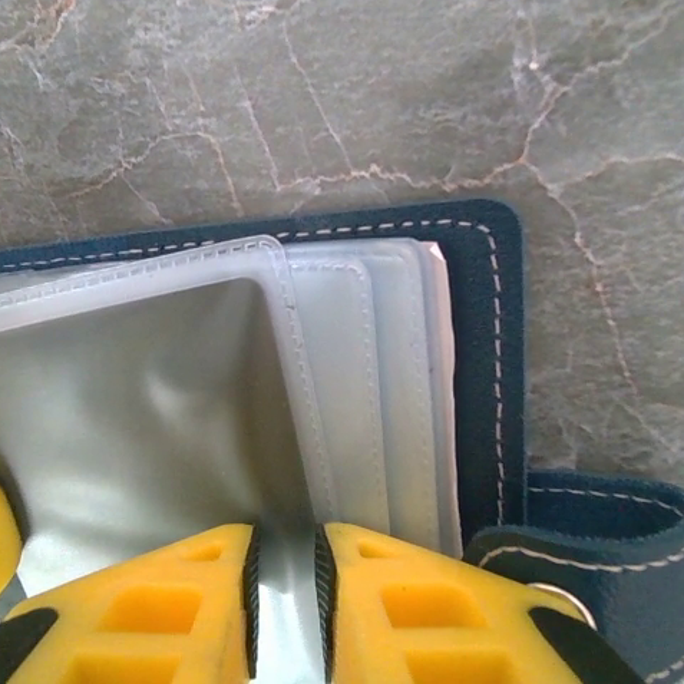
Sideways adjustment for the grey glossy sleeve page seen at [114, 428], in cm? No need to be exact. 3 to the left
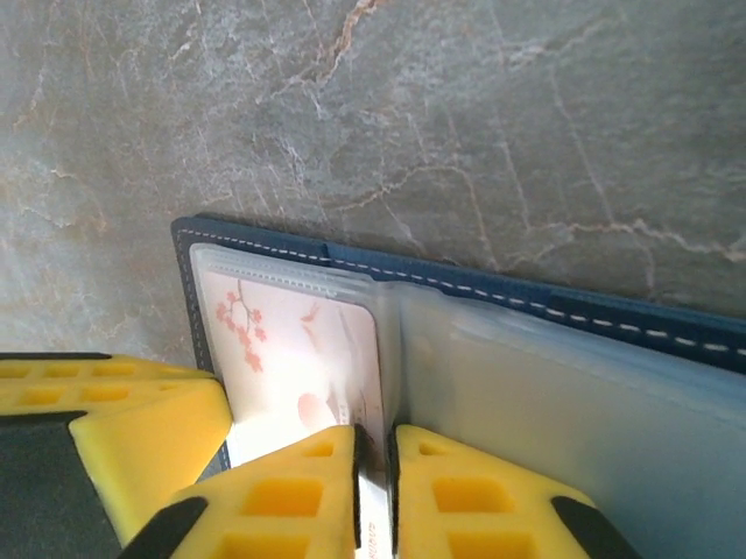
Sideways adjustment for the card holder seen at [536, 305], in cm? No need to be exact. 2 to the right
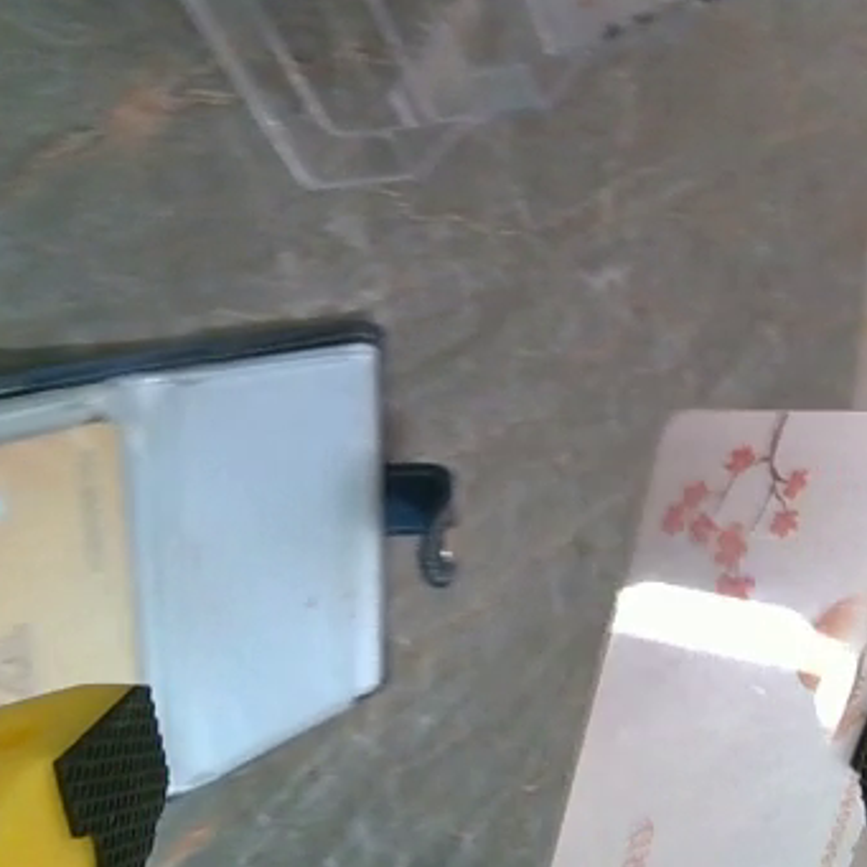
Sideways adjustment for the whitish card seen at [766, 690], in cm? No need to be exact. 3 to the right
